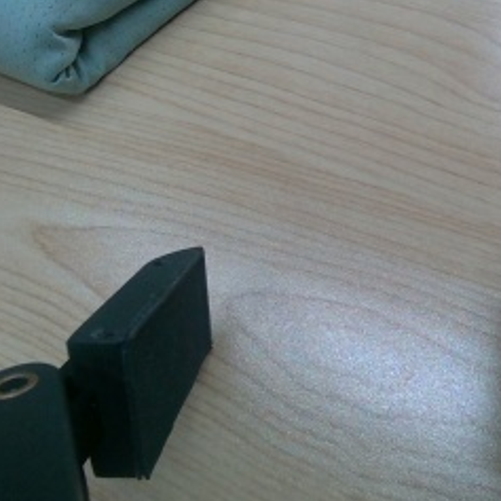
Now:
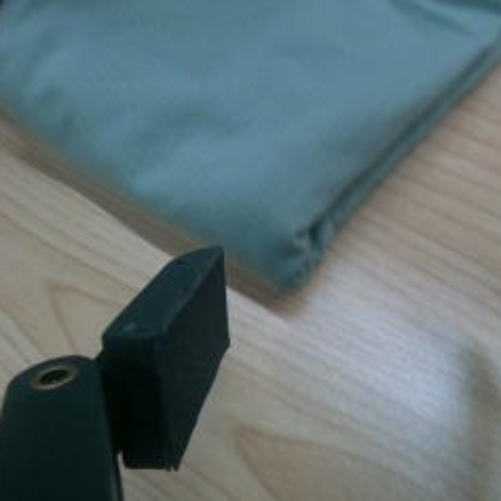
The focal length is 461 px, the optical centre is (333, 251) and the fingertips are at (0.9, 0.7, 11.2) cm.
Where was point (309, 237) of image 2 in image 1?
[77, 43]
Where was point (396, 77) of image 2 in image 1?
out of view
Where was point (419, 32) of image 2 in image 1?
out of view
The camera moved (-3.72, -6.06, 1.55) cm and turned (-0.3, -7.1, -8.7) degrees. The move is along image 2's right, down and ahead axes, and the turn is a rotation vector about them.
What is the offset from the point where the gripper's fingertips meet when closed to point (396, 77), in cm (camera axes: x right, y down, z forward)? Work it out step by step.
In image 1: out of view, so can't triangulate
Estimated depth ~ 14.4 cm
Right of the camera = (x - centre x) * depth / focal length = (396 - 333) * 14.4 / 461 = 2.0 cm
Down from the camera = (y - centre y) * depth / focal length = (77 - 251) * 14.4 / 461 = -5.4 cm
From the fingertips = (right, down, depth) - fingertips = (2.0, -5.4, 14.4) - (0.9, 0.7, 11.2) = (1.1, -6.1, 3.2) cm
Between the fingers? no
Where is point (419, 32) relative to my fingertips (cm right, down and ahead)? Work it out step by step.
In image 1: out of view, so can't triangulate
Estimated depth ~ 15.5 cm
Right of the camera = (x - centre x) * depth / focal length = (419 - 333) * 15.5 / 461 = 2.9 cm
Down from the camera = (y - centre y) * depth / focal length = (32 - 251) * 15.5 / 461 = -7.4 cm
From the fingertips = (right, down, depth) - fingertips = (2.9, -7.4, 15.5) - (0.9, 0.7, 11.2) = (2.0, -8.1, 4.3) cm
Between the fingers? no
